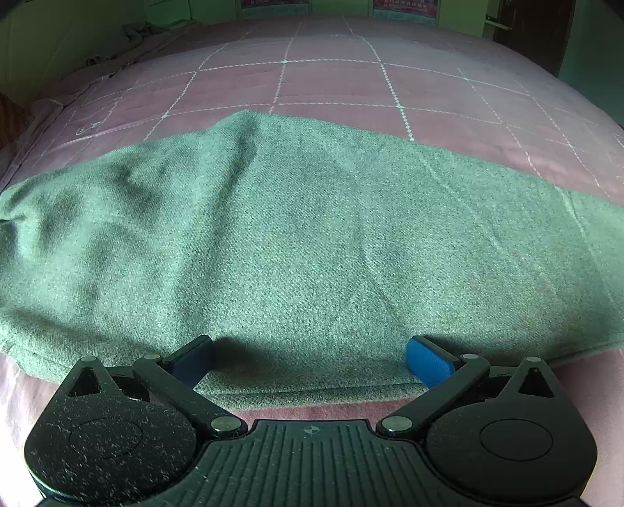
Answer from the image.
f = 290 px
Looking at this photo, what's the depth of the green woven-fabric pants at [296, 250]?
A. 72 centimeters
B. 148 centimeters
C. 35 centimeters
D. 17 centimeters
D

am i right that the pink quilted bed cover at [332, 86] is further from camera than the surface at [289, 137]
A. No
B. Yes
B

What's the depth of the surface at [511, 259] in this frame?
A. 9 centimeters
B. 17 centimeters
B

Which sits closer to the camera, the surface at [366, 339] or the surface at [241, 97], in this frame?
A. the surface at [366, 339]
B. the surface at [241, 97]
A

